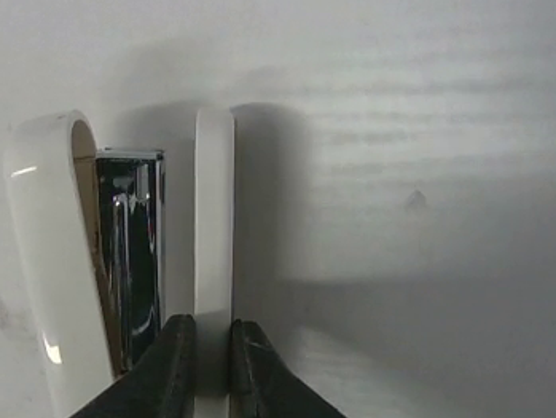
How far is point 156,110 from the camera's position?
166 millimetres

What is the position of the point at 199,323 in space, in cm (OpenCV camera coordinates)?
(-1.7, 2.5, 13.4)

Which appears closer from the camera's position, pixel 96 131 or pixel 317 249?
pixel 317 249

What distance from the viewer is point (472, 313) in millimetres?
141

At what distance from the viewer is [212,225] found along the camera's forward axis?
0.439ft

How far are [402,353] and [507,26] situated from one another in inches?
2.91

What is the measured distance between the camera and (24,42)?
0.181m

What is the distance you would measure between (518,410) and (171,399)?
86 mm

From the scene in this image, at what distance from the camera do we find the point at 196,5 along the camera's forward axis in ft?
0.513

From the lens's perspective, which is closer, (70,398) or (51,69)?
(70,398)

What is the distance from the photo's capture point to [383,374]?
0.496 ft

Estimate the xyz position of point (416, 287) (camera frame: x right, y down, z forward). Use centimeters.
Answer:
(3.1, 1.8, 14.5)

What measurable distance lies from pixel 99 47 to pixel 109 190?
0.170ft

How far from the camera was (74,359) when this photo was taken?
0.138 m

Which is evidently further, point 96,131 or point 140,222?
point 96,131

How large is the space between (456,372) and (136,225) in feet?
0.263

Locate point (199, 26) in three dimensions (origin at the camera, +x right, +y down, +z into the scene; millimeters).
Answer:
(-20, -45, 157)

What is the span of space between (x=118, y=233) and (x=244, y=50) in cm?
5.3

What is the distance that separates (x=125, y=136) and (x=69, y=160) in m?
0.043

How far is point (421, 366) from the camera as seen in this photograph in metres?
0.147

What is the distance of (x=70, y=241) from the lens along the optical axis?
0.133 metres
